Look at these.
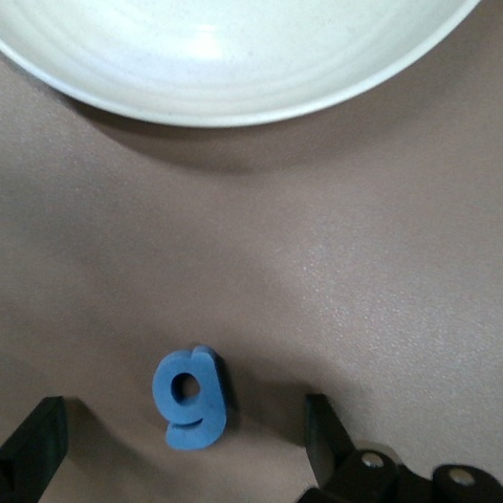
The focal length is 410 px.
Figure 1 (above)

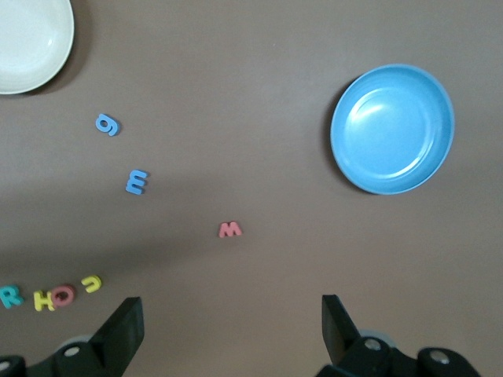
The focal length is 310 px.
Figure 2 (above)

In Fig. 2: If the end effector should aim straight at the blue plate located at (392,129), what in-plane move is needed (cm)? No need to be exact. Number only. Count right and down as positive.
24, -12

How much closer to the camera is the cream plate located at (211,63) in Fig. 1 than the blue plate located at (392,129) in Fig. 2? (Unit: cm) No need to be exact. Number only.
35

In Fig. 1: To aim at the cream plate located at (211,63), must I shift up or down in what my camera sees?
up

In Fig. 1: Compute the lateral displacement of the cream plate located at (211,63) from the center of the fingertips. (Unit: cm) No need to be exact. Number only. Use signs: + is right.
1

